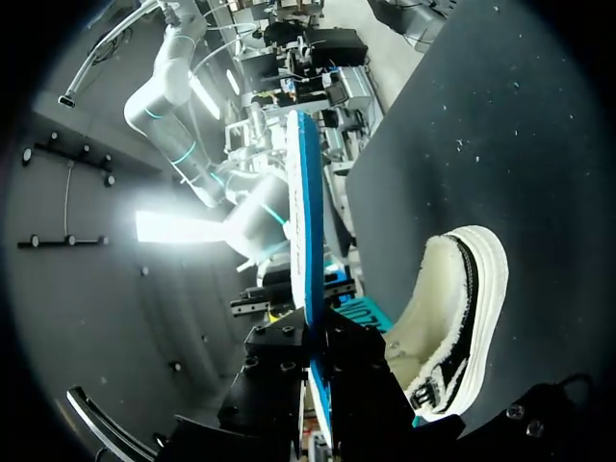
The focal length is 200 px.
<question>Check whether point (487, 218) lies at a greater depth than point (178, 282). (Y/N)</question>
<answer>N</answer>
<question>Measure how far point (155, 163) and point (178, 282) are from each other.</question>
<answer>1.83 metres</answer>
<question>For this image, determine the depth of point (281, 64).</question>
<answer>1.69 metres</answer>
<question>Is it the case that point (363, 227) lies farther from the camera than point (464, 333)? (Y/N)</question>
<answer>Y</answer>
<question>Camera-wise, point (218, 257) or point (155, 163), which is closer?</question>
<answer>point (155, 163)</answer>
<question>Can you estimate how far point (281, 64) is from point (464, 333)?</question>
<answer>2.64 metres</answer>
